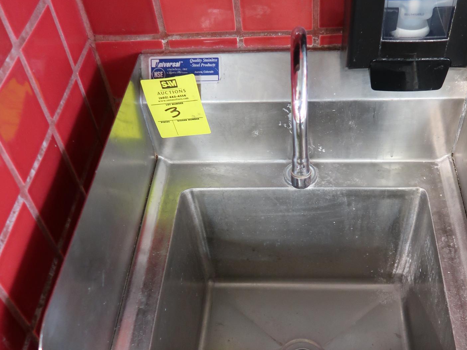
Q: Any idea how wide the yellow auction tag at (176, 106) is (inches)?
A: 2.7 in wide.
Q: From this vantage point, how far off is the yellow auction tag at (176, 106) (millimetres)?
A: About 877 mm from the camera.
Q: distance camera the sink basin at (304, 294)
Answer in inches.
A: Close to 38.3 in.
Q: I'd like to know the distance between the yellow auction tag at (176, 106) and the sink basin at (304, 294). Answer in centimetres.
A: It's about 31.8 cm.
